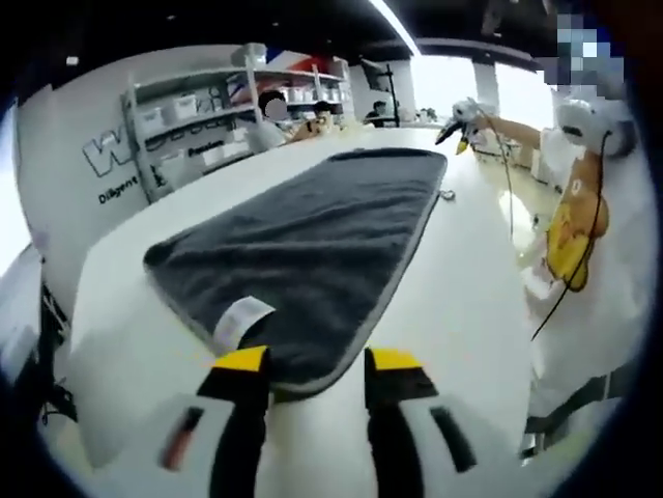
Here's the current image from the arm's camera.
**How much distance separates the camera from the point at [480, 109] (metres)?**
Roughly 0.43 m.

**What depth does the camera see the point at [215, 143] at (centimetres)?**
Roughly 245 cm.

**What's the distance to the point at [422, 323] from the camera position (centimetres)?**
Roughly 14 cm.

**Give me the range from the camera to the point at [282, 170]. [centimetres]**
Roughly 63 cm.

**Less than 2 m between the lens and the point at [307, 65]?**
No.

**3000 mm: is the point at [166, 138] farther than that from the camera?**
No.

